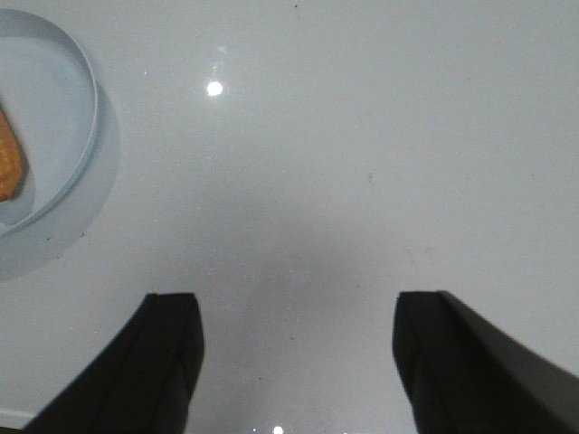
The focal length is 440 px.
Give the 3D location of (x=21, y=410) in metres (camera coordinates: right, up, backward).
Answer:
(-0.164, -0.126, -0.278)

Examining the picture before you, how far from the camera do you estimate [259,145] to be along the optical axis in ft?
1.053

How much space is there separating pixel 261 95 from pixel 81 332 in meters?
0.203

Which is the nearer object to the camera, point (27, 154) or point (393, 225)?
point (393, 225)

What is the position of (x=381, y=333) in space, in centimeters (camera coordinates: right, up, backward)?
(6.0, -8.1, -28.4)

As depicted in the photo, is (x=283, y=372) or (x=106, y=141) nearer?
(x=283, y=372)

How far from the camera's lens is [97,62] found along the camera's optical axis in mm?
343

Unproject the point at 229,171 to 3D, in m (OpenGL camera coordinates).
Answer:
(-0.041, 0.025, -0.316)

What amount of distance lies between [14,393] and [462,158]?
13.04 inches

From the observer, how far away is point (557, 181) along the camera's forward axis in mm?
306

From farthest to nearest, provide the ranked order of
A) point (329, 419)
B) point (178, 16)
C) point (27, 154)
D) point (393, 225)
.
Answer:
1. point (178, 16)
2. point (27, 154)
3. point (393, 225)
4. point (329, 419)

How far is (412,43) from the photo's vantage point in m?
0.339

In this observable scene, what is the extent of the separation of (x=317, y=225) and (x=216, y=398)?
127 mm

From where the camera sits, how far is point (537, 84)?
0.326 m

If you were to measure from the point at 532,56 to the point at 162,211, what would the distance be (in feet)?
0.958

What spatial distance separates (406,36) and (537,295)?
0.674 feet

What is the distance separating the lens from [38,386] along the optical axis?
281 millimetres

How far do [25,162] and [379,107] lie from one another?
0.846ft

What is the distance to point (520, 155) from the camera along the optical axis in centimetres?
31.2

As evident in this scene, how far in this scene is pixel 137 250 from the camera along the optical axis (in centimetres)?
30.3

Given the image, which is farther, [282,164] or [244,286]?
[282,164]

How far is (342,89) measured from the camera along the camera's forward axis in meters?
0.331

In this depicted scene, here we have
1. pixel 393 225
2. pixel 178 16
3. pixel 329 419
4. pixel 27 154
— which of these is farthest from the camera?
pixel 178 16
